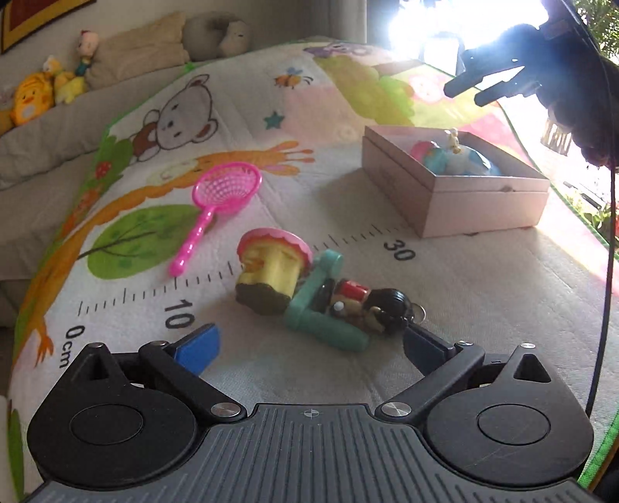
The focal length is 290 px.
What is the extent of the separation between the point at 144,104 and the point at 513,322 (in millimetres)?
899

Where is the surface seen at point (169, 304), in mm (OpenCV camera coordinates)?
(-112, 39, 208)

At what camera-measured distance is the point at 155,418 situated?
52 millimetres

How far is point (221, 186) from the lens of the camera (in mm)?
316

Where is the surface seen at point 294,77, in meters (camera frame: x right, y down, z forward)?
(-0.035, -0.389, 0.545)

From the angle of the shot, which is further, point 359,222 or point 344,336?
point 359,222

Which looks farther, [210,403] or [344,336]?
[344,336]

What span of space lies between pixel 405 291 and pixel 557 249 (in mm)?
239

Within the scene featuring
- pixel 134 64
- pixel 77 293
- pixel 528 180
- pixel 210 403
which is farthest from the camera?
pixel 134 64

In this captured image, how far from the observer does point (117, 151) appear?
1.984 feet

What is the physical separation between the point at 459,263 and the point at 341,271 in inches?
4.51

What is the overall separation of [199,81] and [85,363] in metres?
0.741

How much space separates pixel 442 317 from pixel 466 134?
36.6 centimetres

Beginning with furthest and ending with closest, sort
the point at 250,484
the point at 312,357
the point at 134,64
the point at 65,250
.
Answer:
the point at 134,64 > the point at 65,250 > the point at 312,357 > the point at 250,484

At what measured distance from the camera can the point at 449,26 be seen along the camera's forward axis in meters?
1.908

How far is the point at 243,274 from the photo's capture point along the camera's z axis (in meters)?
0.186

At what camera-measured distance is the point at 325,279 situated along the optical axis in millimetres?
203

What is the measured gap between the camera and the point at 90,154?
87.2 cm

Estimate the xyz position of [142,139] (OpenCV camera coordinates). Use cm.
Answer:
(-43.1, -30.0, 61.0)

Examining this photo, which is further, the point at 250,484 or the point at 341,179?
the point at 341,179

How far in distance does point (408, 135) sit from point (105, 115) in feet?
3.883

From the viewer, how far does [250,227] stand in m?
0.297

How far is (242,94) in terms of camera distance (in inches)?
22.34
